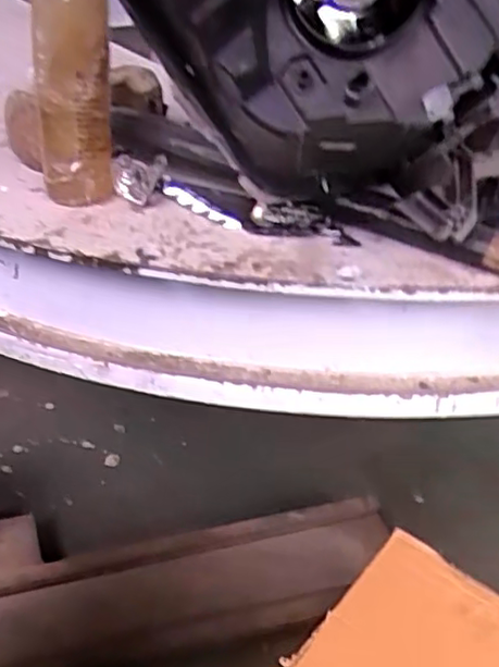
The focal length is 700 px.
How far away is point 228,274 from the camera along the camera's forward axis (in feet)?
1.707

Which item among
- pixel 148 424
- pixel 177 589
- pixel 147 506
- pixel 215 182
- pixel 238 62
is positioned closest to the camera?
pixel 238 62

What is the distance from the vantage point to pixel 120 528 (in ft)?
3.156

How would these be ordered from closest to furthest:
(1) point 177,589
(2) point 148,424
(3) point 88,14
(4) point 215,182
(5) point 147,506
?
(3) point 88,14
(4) point 215,182
(1) point 177,589
(5) point 147,506
(2) point 148,424

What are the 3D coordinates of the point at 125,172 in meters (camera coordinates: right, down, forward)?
(-0.104, -0.131, 0.595)

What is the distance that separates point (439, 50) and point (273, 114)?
10.2 cm

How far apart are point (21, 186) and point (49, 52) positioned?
0.120 metres

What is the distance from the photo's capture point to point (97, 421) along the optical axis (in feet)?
3.811

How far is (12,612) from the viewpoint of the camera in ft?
2.609

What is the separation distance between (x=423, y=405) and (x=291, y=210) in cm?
18.9

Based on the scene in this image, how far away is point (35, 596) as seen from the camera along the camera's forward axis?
2.699 feet

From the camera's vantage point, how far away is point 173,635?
2.684 ft

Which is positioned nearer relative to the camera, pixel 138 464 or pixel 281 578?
pixel 281 578

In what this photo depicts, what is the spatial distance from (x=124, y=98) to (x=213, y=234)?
0.669 ft

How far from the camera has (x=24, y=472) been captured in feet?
3.444

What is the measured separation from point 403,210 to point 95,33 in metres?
0.254

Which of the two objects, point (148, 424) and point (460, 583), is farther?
point (148, 424)

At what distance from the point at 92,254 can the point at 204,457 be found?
2.118 feet

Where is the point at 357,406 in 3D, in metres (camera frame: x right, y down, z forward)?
(0.086, 0.061, 0.576)

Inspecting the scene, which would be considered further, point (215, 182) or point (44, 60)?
point (215, 182)

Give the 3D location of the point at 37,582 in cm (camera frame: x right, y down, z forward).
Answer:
(-27.5, 32.1, 84.4)

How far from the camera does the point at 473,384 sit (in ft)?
2.061

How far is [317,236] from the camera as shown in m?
0.576
